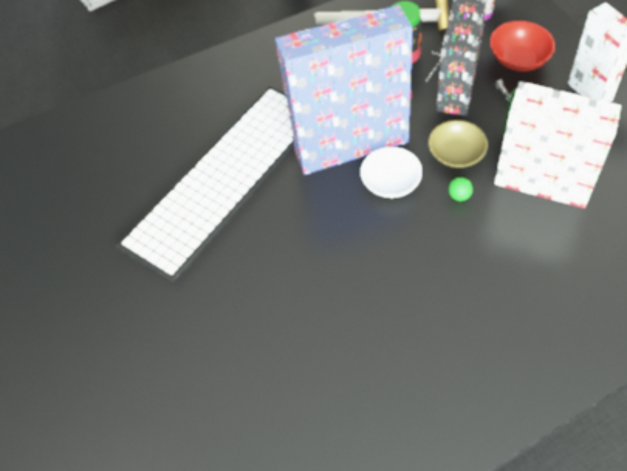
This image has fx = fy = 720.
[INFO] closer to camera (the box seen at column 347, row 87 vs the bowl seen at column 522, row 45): the box
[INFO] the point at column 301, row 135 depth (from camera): 1.2 m
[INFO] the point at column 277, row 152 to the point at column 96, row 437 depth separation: 0.2 m
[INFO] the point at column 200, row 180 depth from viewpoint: 1.3 m
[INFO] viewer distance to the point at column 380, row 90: 1.2 m
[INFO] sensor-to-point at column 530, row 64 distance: 1.4 m
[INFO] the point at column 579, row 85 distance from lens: 1.4 m
